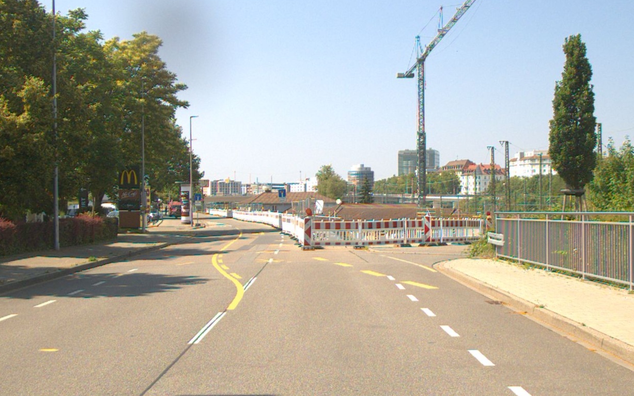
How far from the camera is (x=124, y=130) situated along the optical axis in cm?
5704

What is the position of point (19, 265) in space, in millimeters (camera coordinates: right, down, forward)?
(-8272, 1790, 23280)

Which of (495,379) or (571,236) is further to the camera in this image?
(571,236)

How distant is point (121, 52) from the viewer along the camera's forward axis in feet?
187

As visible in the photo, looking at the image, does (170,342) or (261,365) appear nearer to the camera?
(261,365)

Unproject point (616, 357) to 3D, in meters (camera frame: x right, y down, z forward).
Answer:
(3.19, 1.62, 8.86)

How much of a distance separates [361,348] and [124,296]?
23.8ft

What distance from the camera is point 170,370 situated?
316 inches

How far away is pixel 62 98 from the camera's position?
104 feet

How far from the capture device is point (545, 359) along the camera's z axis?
8.59 meters

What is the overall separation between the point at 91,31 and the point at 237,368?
144 feet

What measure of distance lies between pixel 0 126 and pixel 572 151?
17.7 meters

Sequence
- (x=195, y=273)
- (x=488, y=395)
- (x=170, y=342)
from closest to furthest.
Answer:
(x=488, y=395) → (x=170, y=342) → (x=195, y=273)

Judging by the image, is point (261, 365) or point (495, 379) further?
point (261, 365)

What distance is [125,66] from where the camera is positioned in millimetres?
57517

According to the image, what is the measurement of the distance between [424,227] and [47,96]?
15.4m

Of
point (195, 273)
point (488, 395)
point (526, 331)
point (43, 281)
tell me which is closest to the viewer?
point (488, 395)

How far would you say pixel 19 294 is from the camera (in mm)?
16498

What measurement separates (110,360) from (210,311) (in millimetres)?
4145

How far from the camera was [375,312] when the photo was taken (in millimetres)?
12649

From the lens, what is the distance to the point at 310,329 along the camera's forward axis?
10.9 metres

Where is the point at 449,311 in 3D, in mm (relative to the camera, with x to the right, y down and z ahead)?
(2035, 1658, 12743)

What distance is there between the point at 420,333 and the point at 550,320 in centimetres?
237
